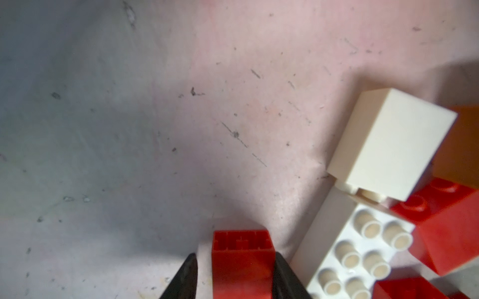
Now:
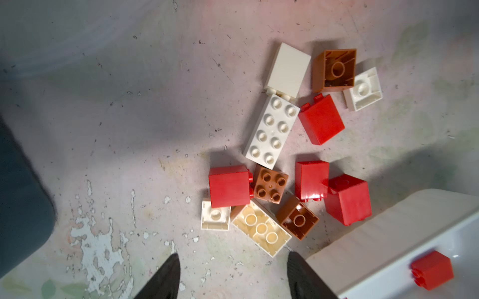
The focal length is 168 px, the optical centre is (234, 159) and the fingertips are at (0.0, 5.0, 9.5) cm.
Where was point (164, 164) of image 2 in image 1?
[149, 297]
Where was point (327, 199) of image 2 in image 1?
out of view
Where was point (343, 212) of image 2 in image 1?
out of view
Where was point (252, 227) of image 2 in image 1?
out of view
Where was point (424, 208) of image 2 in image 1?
out of view
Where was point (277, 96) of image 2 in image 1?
[366, 205]
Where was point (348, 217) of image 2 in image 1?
out of view
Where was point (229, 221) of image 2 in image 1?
out of view
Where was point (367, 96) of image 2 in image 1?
out of view
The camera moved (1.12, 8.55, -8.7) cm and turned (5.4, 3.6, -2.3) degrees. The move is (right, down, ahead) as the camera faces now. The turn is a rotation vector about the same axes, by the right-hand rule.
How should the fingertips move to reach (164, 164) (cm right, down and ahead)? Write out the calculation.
Match in image 1: (149, 297)
Lens distortion: small
With the camera's turn undone = (149, 297) rotated by (-5.4, -3.6, 2.3) degrees = (120, 328)
Shift in y = 328 - 164 = 164 px
Pixels from centre = 328 - 159 = 169 px
Depth = (focal length · move down - pixels from centre · move ahead) / shift = (168 · 8.55 - 169 · (-8.7)) / 164 = (1436.4 - (-1470.3)) / 164 = 2906.7 / 164 = 17.7 cm
Right of the camera = (x - centre x) · depth / focal length = (164 - 234) · 17.7 / 168 = -7.4 cm
Down from the camera = (y - centre y) · depth / focal length = (164 - 159) · 17.7 / 168 = 0.5 cm
Offset = (right, down, depth) - fingertips = (-7.4, 0.5, 17.7) - (0.0, 5.0, 9.5) = (-7.4, -4.5, 8.2) cm
Between the fingers? no
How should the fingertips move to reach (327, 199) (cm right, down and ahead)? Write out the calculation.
Match in image 1: out of view, so can't triangulate
Estimated depth ≈ 19.8 cm
Right of the camera ≈ 11.0 cm
Down from the camera ≈ 4.4 cm
Offset = (right, down, depth) - fingertips = (11.0, 4.4, 19.8) - (0.0, 5.0, 9.5) = (11.0, -0.6, 10.3) cm
Between the fingers? no
